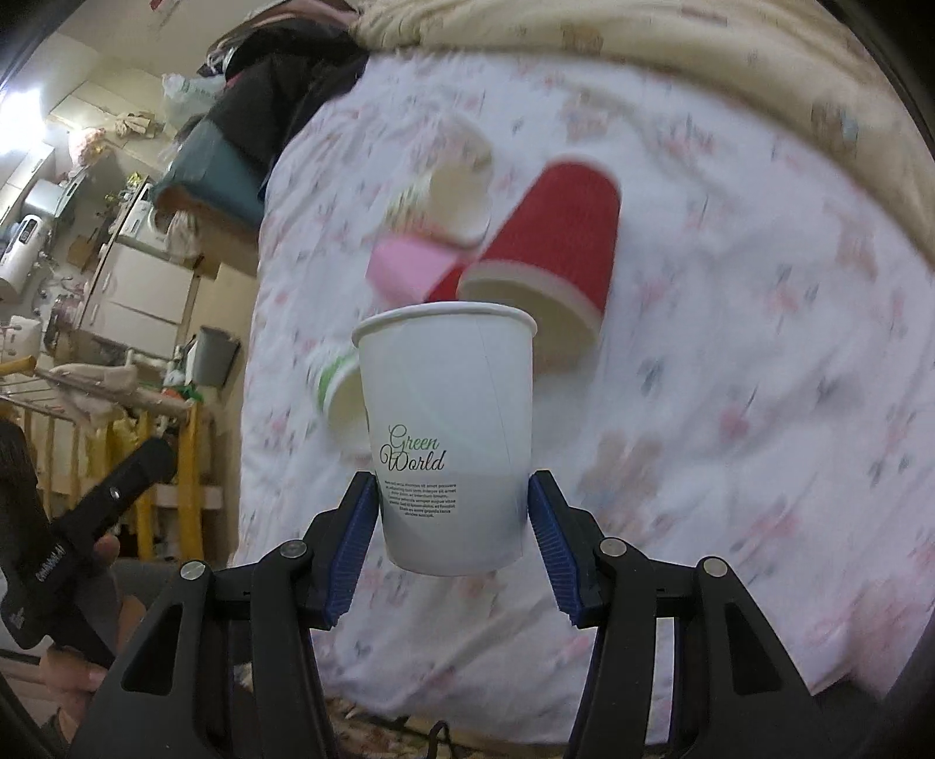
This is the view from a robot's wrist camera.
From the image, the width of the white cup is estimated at 5 centimeters.
